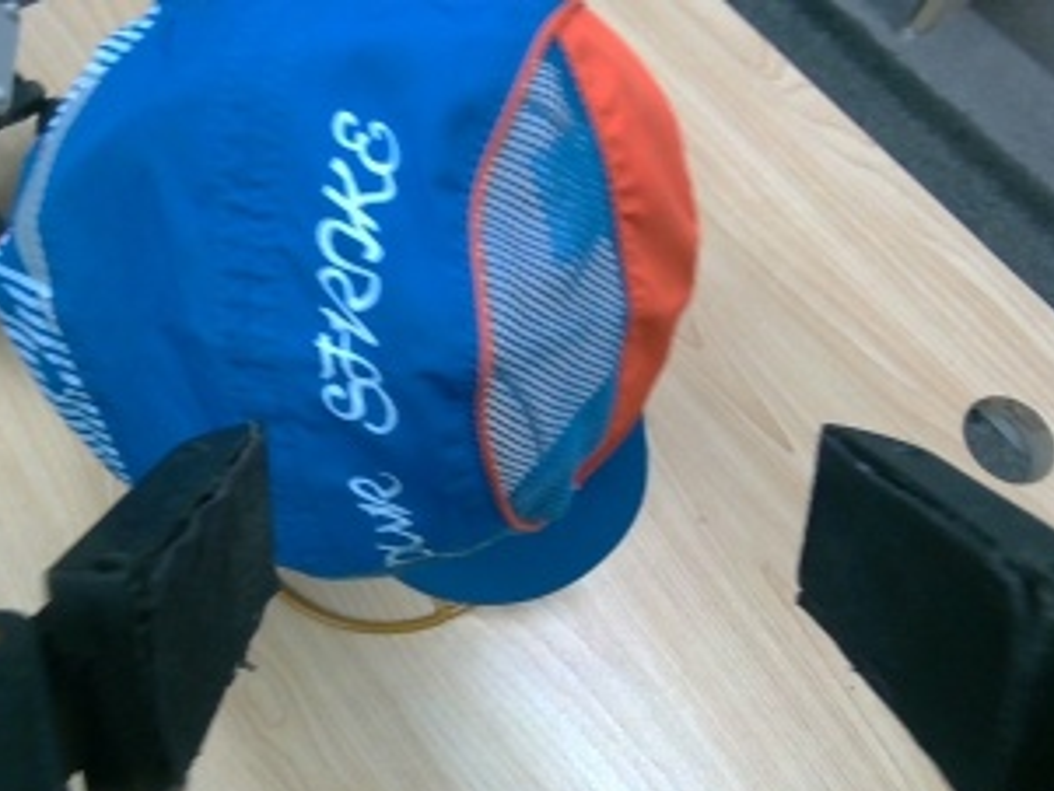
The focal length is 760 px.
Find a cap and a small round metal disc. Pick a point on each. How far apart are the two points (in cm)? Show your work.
Cap: pixel (344, 278), depth: about 13.9 cm
Small round metal disc: pixel (1010, 435), depth: about 40.4 cm
Gap in the image plane: about 31.3 cm
Depth gap = 40.4 - 13.9 = 26.5 cm
Straight-line distance = sqrt(gap in the image plane^2 + depth gap^2) = sqrt(31.3^2 + 26.5^2) = 41.0 cm
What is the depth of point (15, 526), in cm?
35.3
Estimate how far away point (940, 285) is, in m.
0.43
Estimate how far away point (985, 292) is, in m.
0.43
